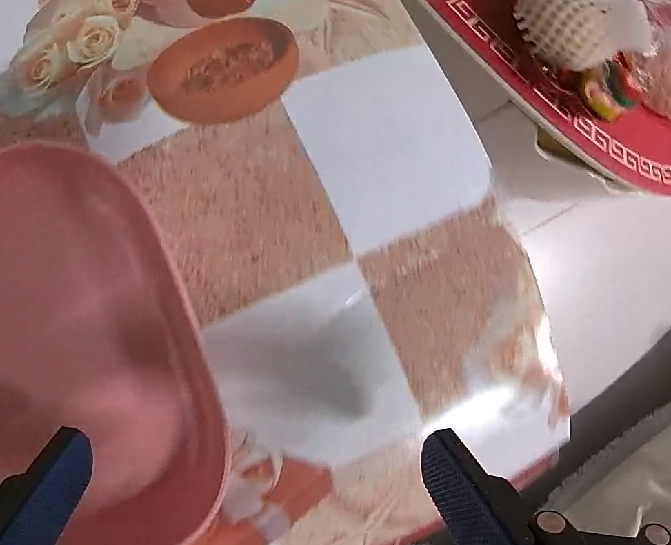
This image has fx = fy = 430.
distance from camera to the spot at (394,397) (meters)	0.144
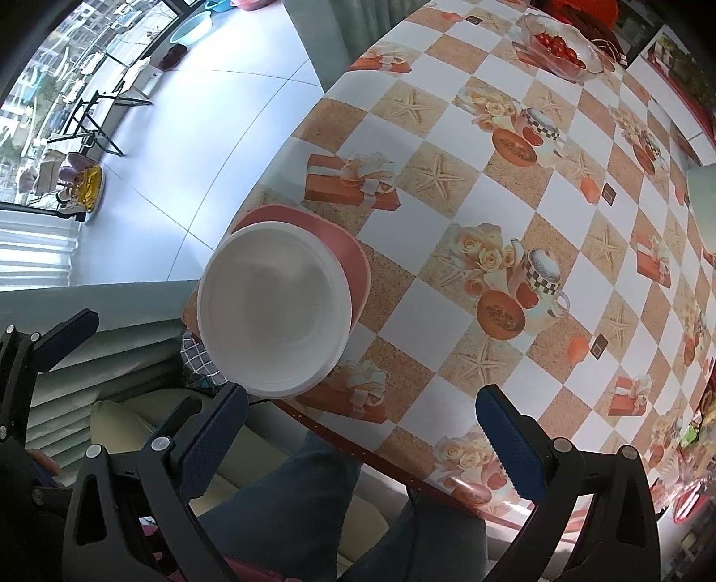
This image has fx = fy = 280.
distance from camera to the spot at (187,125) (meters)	0.871
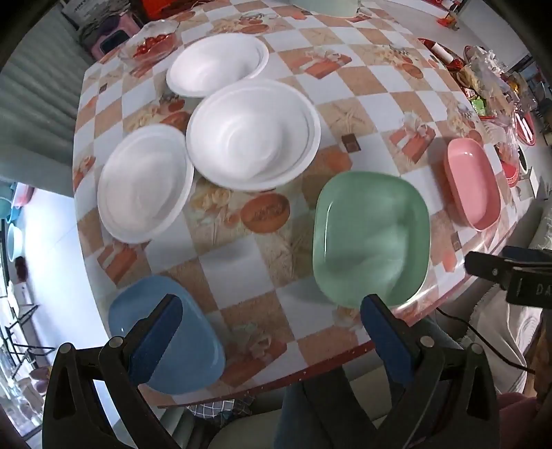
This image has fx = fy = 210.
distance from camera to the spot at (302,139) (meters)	0.214
